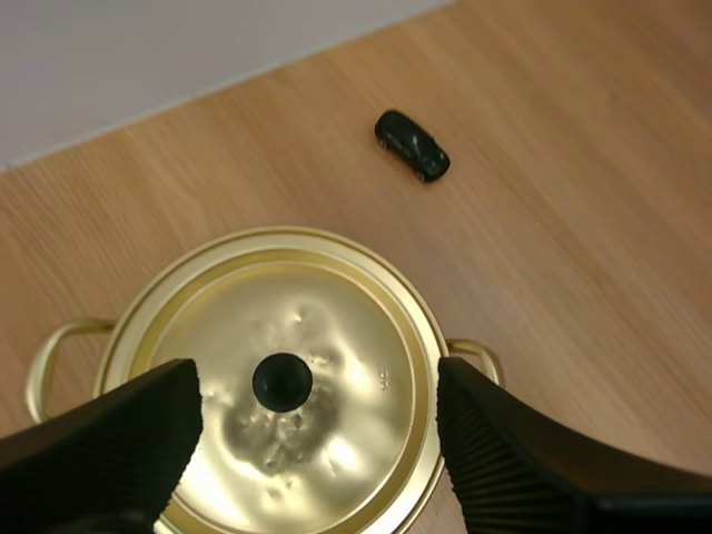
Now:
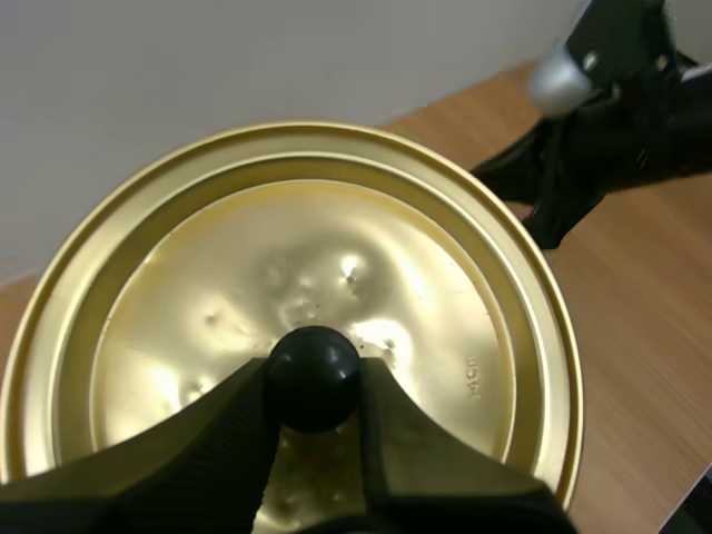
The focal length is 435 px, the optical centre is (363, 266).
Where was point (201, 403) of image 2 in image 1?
on the gripper
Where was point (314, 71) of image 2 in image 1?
out of view
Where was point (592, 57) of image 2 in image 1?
out of view
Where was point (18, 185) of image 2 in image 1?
out of view
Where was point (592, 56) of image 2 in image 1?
out of view
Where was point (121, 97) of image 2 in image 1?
out of view
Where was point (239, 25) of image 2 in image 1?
out of view
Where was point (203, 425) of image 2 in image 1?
on the gripper
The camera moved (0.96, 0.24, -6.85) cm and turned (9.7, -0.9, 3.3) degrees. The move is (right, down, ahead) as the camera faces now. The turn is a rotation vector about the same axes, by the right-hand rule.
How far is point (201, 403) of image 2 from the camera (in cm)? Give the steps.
In image 1: it moves with the camera, so can't triangulate
Estimated depth ≈ 9.1 cm
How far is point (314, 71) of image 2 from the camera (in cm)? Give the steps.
In image 1: out of view, so can't triangulate
Estimated depth ≈ 38.4 cm
